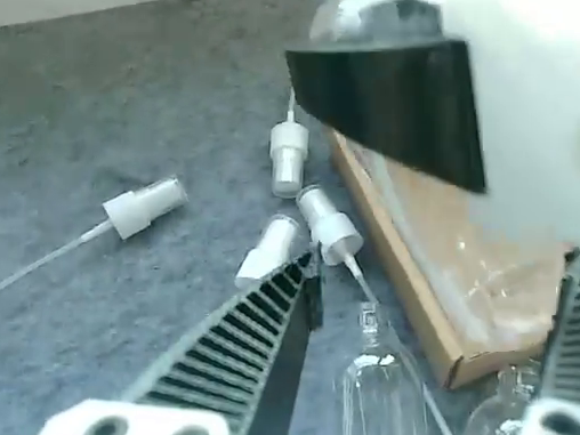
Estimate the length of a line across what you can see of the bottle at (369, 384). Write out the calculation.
Physical span ≈ 3.4 cm
Edges: (337, 387), (413, 380)
Apparent span = sqrt((413 - 337)^2 + (387 - 380)^2) = 76 px
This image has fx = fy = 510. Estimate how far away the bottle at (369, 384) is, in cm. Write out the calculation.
Distance from the camera = focal length * physical span / apparent span = 510 * 3.4 / 76 = 22.8 cm
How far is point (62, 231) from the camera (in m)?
0.294
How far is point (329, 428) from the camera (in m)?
0.223
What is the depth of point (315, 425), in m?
0.224
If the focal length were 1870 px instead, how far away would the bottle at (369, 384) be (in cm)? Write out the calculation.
Distance from the camera = focal length * physical span / apparent span = 1870 * 3.4 / 76 = 83.7 cm
